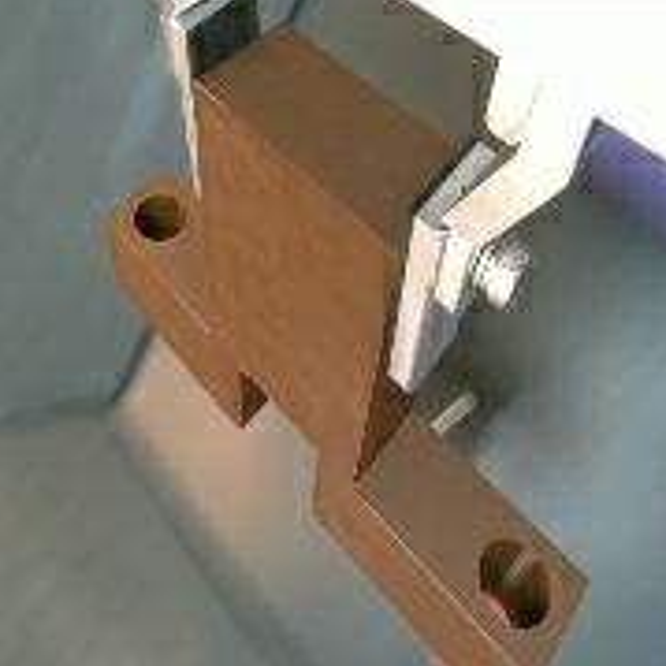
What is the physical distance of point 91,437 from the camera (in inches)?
20.51

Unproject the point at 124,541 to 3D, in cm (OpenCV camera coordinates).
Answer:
(-18.0, 13.5, 48.1)

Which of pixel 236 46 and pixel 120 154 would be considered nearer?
pixel 236 46

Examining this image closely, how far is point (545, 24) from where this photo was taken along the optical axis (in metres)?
0.07

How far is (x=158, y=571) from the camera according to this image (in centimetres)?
47.4

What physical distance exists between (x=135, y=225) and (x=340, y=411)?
10.6cm

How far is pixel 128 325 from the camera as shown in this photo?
50.9cm

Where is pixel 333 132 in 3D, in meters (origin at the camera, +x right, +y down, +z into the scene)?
(0.000, -0.033, 0.130)

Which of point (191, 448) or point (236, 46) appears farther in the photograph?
point (191, 448)

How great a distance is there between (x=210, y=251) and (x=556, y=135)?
0.10 meters

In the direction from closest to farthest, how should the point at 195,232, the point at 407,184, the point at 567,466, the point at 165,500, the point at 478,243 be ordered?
the point at 478,243
the point at 407,184
the point at 195,232
the point at 567,466
the point at 165,500

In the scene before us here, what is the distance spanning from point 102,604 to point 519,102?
457 mm

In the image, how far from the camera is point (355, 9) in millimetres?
452

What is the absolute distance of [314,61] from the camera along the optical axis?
143mm

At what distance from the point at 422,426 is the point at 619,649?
276 mm

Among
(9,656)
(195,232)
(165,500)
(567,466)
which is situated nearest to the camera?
(195,232)

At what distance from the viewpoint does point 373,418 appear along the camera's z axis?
0.15 m

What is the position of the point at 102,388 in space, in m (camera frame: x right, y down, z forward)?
(-0.214, 0.039, 0.522)

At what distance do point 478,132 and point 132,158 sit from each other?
269 millimetres

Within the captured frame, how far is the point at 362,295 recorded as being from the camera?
0.12 m

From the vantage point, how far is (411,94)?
0.43 meters

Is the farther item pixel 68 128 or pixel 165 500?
pixel 165 500

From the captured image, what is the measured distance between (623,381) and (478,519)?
0.829ft
